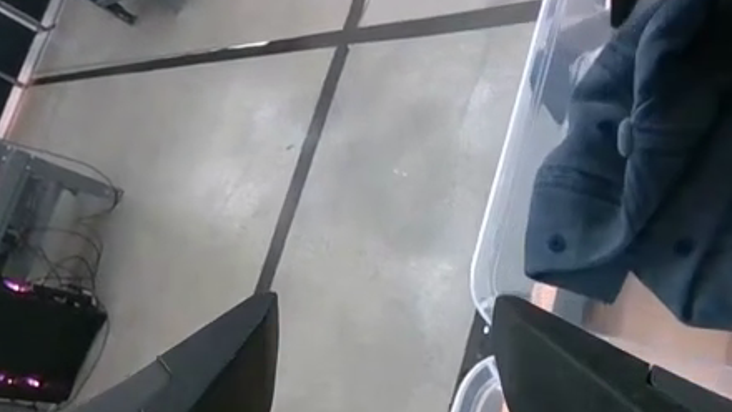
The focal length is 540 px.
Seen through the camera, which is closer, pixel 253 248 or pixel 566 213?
pixel 566 213

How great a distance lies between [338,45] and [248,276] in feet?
3.097

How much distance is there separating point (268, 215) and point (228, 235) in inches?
8.57

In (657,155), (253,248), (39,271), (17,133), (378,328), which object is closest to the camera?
(657,155)

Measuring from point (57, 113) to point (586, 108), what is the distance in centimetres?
418.3

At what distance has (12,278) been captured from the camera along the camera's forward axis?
232.1 cm

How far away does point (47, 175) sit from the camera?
257.2cm

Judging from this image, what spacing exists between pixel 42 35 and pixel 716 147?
5.183 metres

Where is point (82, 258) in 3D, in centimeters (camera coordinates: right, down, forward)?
(-145.3, 26.9, 268.2)

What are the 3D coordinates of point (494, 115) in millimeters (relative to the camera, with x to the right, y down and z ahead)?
(363, -255, 1548)

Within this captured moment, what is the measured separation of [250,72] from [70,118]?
1849 mm

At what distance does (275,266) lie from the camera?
188.3cm

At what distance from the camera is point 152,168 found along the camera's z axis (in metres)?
2.656

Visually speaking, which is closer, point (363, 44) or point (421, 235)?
point (421, 235)

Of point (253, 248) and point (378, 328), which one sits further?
point (253, 248)

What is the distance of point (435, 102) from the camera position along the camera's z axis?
1.703 m

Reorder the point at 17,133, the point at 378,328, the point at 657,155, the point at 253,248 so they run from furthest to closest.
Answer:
the point at 17,133
the point at 253,248
the point at 378,328
the point at 657,155

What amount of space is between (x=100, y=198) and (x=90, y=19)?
1.885m

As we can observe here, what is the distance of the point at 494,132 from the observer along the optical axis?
1.528 m

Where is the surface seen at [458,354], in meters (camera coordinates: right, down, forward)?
(0.233, 0.379, 1.360)

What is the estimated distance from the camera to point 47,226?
2.685 m

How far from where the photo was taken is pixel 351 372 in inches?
60.51

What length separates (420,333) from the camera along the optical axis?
1.449m
